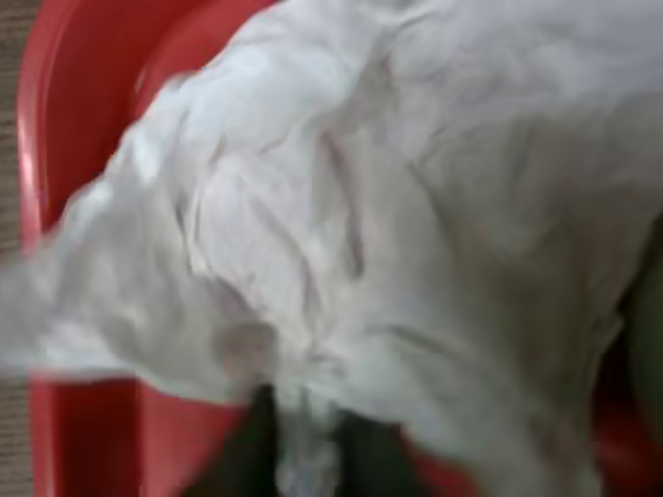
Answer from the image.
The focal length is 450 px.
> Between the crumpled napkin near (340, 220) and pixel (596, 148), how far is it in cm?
5 centimeters.
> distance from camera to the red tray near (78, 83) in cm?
8 centimeters.
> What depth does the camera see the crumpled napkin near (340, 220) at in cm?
9 centimeters.
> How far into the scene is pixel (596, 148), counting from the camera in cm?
9 centimeters.
